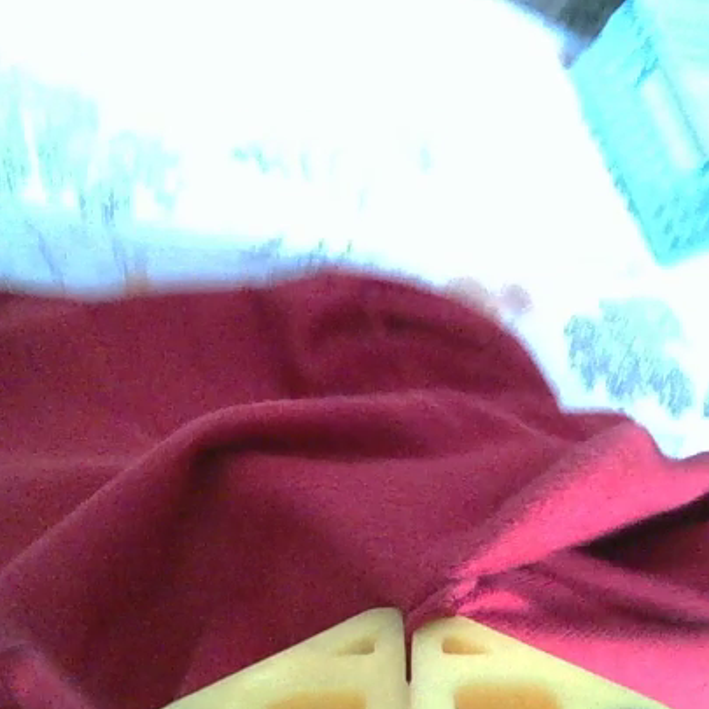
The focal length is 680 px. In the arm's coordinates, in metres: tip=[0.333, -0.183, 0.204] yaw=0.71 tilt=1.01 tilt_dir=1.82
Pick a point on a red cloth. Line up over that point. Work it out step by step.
Red cloth: pixel (102, 436)
Going straight down, the gripper lands at: (95, 671)
Error right in the picture ~ -0.014 m
Error up in the picture ~ 0.081 m
Picture right, in the arm's axes = (cos(yaw), sin(yaw)) = (cos(0.71), sin(0.71)) = (0.758, 0.652)
Picture up, in the arm's axes = (-sin(yaw), cos(yaw)) = (-0.652, 0.758)
Move = error right * picture right + error up * picture up = -0.014 * (0.758, 0.652) + 0.081 * (-0.652, 0.758) = (-0.063, 0.052) m
Target = tip + move = (0.333, -0.183) + (-0.063, 0.052) = (0.270, -0.131) m
Distance to move = sqrt((-0.063)**2 + 0.052**2) = 0.082 m
Lined up to begin with (within 0.02 m)? 0.082 >= 0.02, so no
